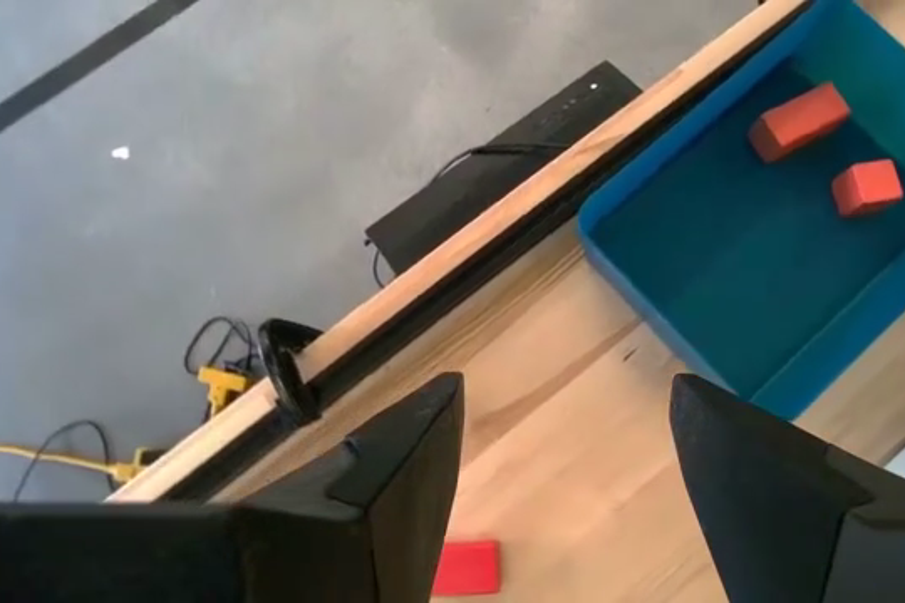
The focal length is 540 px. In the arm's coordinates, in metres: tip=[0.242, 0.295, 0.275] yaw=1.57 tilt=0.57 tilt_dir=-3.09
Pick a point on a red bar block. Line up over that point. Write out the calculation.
Red bar block: pixel (868, 191)
Going straight down, the gripper lands at: (559, 419)
Offset right in the image ≈ 0.223 m
Offset up in the image ≈ 0.156 m
Image right, in the arm's axes = (cos(yaw), sin(yaw)) = (cos(1.57), sin(1.57)) = (0.001, 1.000)
Image up, in the arm's axes = (-sin(yaw), cos(yaw)) = (-1.000, 0.001)
Move = offset right * image right + offset up * image up = 0.223 * (0.001, 1.000) + 0.156 * (-1.000, 0.001) = (-0.156, 0.223) m
Goal = tip + move = (0.242, 0.295) + (-0.156, 0.223) = (0.086, 0.518) m
Length of the move = sqrt((-0.156)^2 + 0.223^2) = 0.272 m
Already lined up (within 0.02 m)? 0.272 >= 0.02, so no
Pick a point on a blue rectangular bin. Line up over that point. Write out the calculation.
Blue rectangular bin: pixel (768, 283)
Going straight down, the gripper lands at: (559, 419)
Offset right in the image ≈ 0.157 m
Offset up in the image ≈ 0.097 m
Image right, in the arm's axes = (cos(yaw), sin(yaw)) = (cos(1.57), sin(1.57)) = (0.001, 1.000)
Image up, in the arm's axes = (-sin(yaw), cos(yaw)) = (-1.000, 0.001)
Move = offset right * image right + offset up * image up = 0.157 * (0.001, 1.000) + 0.097 * (-1.000, 0.001) = (-0.097, 0.157) m
Goal = tip + move = (0.242, 0.295) + (-0.097, 0.157) = (0.145, 0.452) m
Length of the move = sqrt((-0.097)^2 + 0.157^2) = 0.185 m
Already lined up (within 0.02 m)? 0.185 >= 0.02, so no
